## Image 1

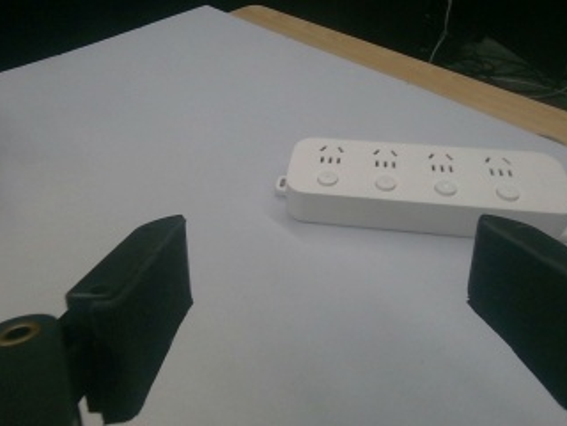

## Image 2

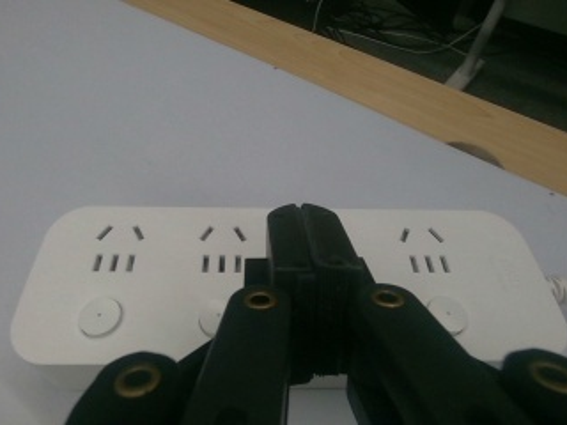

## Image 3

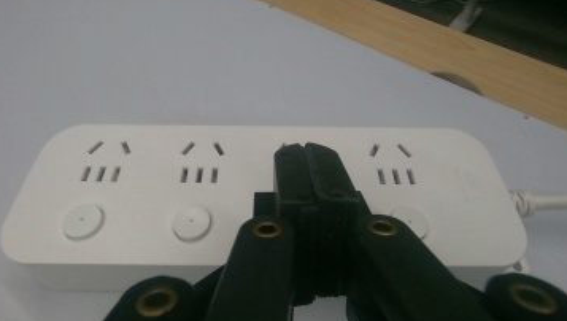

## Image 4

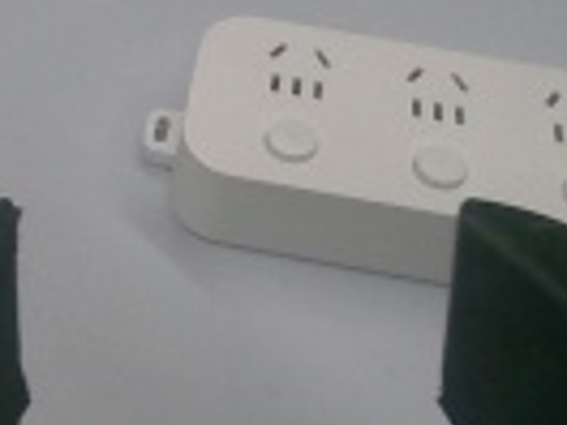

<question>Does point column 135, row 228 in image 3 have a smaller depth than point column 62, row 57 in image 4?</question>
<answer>Yes.</answer>
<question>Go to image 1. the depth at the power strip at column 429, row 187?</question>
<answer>0.270 m.</answer>
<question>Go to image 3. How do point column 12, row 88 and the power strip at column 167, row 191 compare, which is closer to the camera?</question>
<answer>The power strip at column 167, row 191.</answer>
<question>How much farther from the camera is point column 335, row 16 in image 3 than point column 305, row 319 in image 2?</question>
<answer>0.230 m.</answer>
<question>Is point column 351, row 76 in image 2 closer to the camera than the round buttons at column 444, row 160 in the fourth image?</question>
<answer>No.</answer>
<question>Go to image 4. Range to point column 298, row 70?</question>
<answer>0.281 m.</answer>
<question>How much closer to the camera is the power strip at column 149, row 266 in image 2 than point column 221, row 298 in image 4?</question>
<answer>0.120 m.</answer>
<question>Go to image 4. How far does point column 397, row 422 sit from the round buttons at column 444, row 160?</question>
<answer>0.072 m.</answer>
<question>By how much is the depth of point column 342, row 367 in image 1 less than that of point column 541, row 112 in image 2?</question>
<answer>1.216 m.</answer>
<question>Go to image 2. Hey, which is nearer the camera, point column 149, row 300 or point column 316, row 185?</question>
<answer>Point column 149, row 300.</answer>
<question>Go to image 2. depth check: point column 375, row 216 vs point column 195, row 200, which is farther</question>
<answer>Point column 195, row 200.</answer>
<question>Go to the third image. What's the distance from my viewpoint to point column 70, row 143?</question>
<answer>0.149 m.</answer>
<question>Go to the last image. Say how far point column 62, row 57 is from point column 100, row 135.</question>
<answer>0.038 m.</answer>
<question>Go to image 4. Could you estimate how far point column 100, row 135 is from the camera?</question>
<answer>0.294 m.</answer>
